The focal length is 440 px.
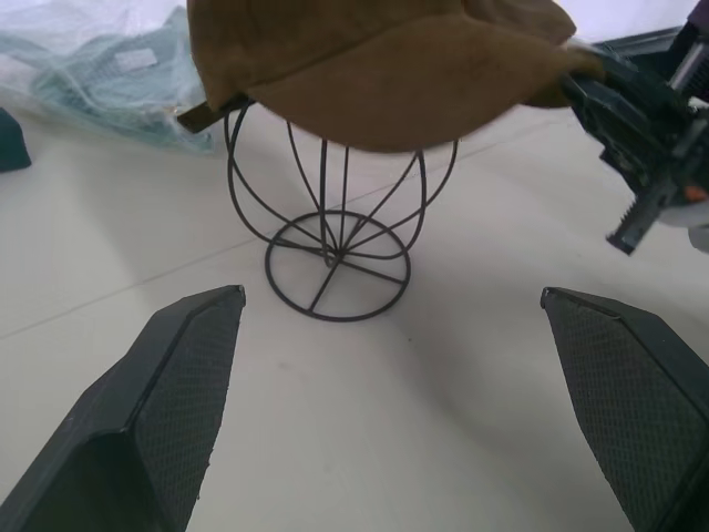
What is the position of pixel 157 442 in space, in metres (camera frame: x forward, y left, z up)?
(0.062, 0.028, -0.025)

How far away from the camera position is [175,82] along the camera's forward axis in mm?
445

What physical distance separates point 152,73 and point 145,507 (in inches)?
19.27

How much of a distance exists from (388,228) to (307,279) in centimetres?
9.3

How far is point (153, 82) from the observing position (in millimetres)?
443

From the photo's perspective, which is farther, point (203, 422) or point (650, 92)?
point (650, 92)

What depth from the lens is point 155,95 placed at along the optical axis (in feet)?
1.421

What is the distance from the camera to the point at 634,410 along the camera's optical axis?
71 mm

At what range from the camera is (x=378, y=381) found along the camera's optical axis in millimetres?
299

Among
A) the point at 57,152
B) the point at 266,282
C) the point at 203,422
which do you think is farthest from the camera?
the point at 57,152

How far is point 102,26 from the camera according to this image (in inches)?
20.30

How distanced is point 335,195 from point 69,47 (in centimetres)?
34.9

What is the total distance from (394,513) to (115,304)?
24.2 cm

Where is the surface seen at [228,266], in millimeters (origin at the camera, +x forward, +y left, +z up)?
(355, 102, 2)

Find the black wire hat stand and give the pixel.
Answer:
(338, 237)

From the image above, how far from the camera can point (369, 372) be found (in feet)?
0.993

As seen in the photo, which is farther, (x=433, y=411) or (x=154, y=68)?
(x=154, y=68)

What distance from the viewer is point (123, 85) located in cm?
43.8
